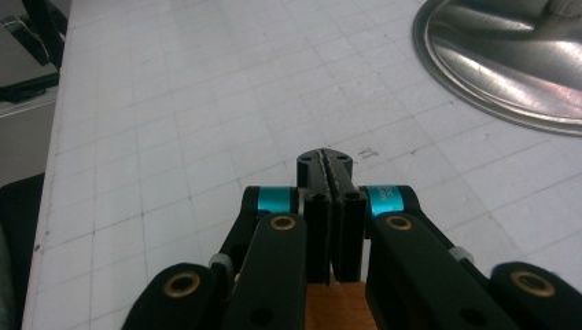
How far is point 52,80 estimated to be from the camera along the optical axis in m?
1.269

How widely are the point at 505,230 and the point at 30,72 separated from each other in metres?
1.803

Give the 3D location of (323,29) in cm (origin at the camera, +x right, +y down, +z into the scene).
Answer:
(2.2, -9.3, 20.6)

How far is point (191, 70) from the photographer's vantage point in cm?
19.7

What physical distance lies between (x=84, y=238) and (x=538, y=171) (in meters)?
0.209

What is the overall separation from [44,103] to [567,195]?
62.30 inches

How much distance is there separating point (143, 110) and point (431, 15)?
195mm

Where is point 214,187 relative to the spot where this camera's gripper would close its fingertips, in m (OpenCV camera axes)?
(-0.046, 0.005, 0.032)

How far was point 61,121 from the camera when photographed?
0.607ft

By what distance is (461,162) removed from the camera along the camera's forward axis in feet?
0.451

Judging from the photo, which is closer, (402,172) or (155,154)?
(402,172)

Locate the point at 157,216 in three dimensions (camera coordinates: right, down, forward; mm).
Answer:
(-63, 24, 140)

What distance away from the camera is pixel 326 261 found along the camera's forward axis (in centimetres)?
7.7

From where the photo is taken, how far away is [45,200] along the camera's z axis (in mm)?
153

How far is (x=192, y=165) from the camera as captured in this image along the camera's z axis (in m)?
0.154

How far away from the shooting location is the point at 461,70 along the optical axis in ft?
0.543

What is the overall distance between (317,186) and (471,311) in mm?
44

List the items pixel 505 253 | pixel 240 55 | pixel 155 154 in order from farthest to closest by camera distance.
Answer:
1. pixel 240 55
2. pixel 155 154
3. pixel 505 253

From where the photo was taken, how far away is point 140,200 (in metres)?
0.146

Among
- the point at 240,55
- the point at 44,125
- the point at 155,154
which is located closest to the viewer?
the point at 155,154

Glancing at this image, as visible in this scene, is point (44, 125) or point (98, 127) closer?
point (98, 127)

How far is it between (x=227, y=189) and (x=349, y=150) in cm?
6.3

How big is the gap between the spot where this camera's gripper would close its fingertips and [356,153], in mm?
43

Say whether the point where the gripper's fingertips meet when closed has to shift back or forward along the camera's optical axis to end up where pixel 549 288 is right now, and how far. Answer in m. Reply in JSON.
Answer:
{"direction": "back", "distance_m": 0.062}

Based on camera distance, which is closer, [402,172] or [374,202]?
[374,202]

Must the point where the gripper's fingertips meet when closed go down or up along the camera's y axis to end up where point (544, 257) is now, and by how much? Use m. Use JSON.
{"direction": "down", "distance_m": 0.029}

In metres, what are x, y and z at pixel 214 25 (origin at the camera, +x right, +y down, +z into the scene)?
(-0.057, -0.105, 0.224)
